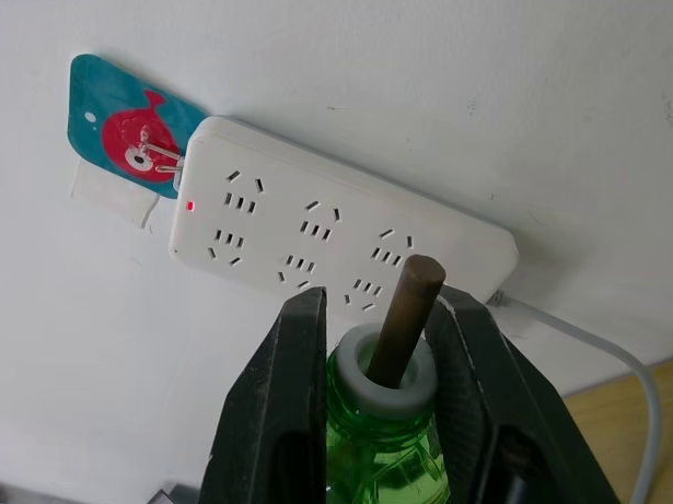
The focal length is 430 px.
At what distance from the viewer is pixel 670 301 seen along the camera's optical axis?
291 mm

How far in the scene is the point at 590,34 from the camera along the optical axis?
0.596 ft

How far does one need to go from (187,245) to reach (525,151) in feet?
0.627

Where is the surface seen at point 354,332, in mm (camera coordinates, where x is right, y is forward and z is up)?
(4, 88, -17)

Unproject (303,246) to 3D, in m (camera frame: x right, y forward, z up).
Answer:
(-0.018, 0.233, 0.003)

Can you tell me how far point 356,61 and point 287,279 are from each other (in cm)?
12.3

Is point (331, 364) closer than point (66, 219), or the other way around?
point (331, 364)

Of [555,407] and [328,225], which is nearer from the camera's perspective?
[555,407]

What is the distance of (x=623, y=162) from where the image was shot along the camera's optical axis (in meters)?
0.223

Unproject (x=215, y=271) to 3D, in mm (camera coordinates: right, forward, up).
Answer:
(-70, 247, -12)

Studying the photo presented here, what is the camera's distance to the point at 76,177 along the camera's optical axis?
265mm

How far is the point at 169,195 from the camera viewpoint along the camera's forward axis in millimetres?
259

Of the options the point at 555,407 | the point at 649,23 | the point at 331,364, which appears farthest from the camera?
the point at 649,23

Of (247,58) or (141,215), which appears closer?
(247,58)

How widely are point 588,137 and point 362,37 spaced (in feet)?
0.410

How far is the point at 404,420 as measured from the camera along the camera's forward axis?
0.259 feet

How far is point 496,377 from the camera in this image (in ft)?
0.217

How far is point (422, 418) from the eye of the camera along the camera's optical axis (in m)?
0.080

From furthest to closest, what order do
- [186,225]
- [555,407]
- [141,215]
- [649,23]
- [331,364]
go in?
[141,215], [186,225], [649,23], [331,364], [555,407]

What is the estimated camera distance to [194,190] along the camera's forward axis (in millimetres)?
215

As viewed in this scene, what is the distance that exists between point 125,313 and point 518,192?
1.046ft

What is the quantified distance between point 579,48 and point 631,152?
0.221 ft

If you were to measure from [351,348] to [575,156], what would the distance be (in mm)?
199
